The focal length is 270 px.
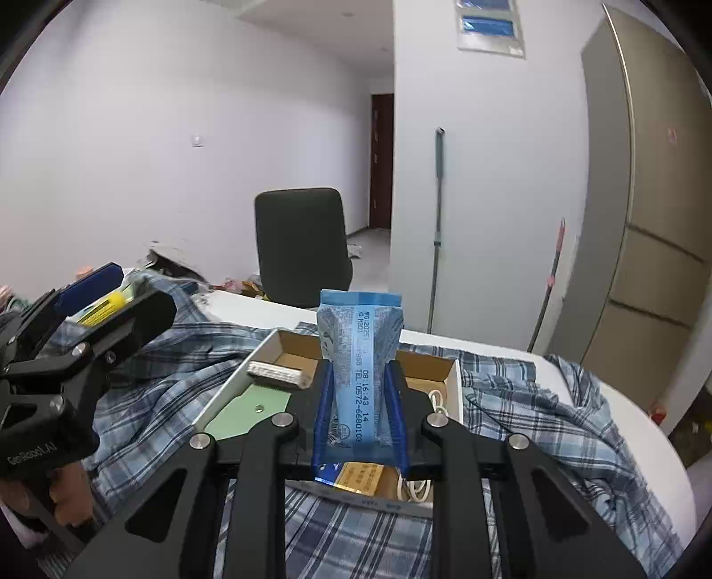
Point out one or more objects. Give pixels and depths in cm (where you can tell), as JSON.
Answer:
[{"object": "cardboard box", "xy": [459, 386], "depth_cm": 26.5}, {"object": "blue tissue pack", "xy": [358, 356], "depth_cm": 10.9}, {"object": "white cable", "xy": [417, 488]}, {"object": "white bench", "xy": [646, 426]}]

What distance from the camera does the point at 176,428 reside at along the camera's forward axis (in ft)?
0.790

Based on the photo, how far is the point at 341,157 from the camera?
310.8 cm

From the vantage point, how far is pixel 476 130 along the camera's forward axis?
980mm

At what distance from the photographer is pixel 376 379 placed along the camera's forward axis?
0.354 ft

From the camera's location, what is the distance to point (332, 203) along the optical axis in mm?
1008

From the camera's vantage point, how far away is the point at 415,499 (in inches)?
6.82

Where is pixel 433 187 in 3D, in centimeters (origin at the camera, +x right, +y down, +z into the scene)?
(37.4, -52.2, 119.1)

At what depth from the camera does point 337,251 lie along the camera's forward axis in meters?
1.153

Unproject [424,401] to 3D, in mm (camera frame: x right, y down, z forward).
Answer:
(24, 36, 89)

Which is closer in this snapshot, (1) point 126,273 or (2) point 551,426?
(2) point 551,426

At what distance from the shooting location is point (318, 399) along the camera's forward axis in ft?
0.298

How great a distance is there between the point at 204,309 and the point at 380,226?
12.754 feet

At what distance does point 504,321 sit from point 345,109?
10.281 ft

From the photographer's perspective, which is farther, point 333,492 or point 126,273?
point 126,273

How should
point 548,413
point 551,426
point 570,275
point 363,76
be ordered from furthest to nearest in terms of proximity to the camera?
point 363,76
point 570,275
point 548,413
point 551,426

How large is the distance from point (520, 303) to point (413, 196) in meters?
0.764

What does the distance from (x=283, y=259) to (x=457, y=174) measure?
2.866 feet
